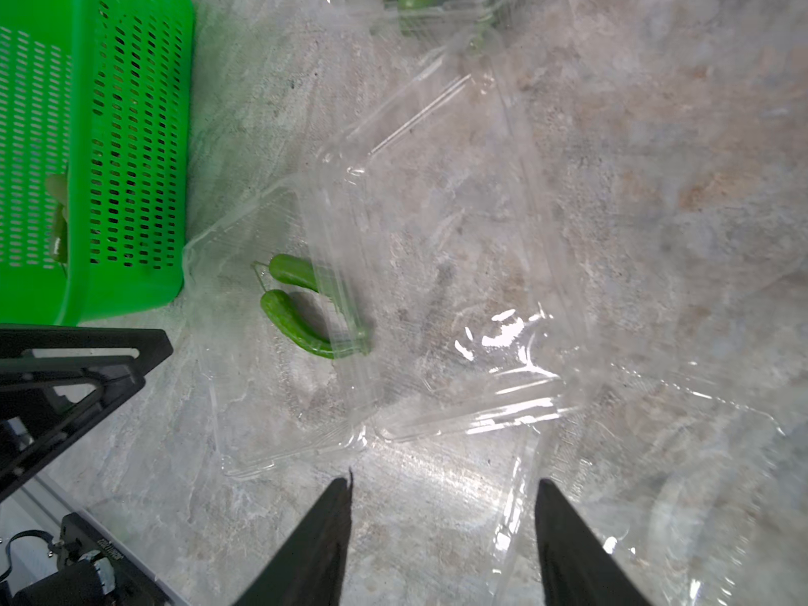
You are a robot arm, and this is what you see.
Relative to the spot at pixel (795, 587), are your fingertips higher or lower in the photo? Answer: In the photo, the fingertips appear higher than the spot at pixel (795, 587).
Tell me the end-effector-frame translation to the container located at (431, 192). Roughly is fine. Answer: Measured from the fingertips in the tool frame, the container located at (431, 192) lies 2 cm left, 4 cm up and 19 cm forward.
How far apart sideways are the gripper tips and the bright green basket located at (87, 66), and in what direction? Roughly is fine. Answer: Probably 27 cm left.
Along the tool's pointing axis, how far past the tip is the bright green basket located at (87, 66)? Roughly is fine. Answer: Close to 23 cm.
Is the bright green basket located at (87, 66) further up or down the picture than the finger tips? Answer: In the picture, the bright green basket located at (87, 66) appears further up.
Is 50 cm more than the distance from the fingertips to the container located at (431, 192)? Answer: yes
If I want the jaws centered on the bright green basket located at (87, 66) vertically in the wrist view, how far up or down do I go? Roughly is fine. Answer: The bright green basket located at (87, 66) is 12 cm up.
